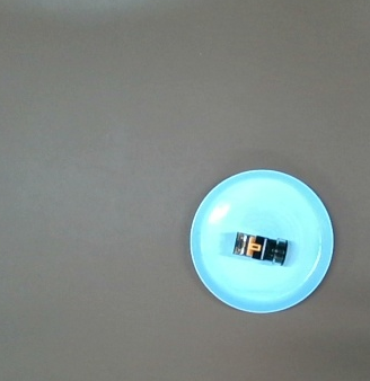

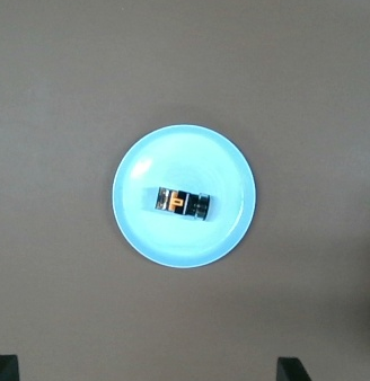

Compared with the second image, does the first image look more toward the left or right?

left

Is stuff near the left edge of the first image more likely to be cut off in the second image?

yes

